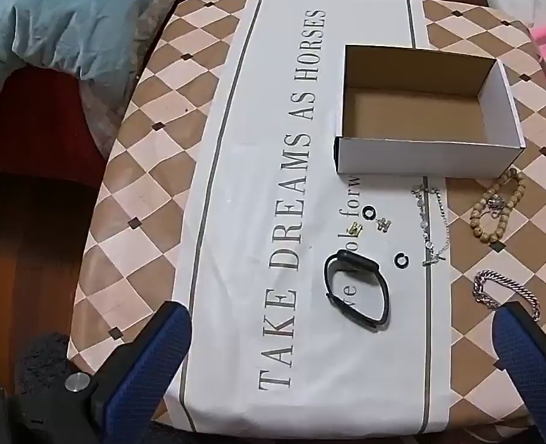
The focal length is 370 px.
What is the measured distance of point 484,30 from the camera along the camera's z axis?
1.370 ft

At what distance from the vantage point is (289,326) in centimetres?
32.8

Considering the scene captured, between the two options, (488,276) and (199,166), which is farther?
(199,166)

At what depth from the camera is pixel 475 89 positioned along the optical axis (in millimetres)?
367

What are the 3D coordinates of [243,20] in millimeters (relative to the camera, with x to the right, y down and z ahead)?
(-53, -289, 476)

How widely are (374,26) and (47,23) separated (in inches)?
18.11

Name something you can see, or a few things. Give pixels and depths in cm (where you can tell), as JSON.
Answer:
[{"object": "black wristband", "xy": [358, 291], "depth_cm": 32.9}, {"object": "wooden bead bracelet", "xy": [499, 207]}, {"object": "table", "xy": [146, 162], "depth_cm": 41.0}, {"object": "thin silver necklace", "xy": [433, 225]}, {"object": "silver chain bracelet", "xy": [508, 292]}, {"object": "open cardboard box", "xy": [427, 150], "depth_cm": 30.7}]

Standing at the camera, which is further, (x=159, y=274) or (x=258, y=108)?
(x=258, y=108)

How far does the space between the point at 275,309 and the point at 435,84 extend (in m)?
0.306

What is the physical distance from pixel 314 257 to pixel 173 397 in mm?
196

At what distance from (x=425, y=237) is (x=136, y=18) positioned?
0.520 m

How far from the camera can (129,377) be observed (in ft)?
0.262

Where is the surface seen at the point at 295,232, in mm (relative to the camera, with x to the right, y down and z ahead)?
(21, 10, 357)

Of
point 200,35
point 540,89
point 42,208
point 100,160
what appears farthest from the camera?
point 42,208

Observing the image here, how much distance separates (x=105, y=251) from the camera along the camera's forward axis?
38.0 centimetres

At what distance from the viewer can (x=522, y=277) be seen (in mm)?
304

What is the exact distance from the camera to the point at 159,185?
0.397 meters

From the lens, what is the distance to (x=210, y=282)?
0.353 metres
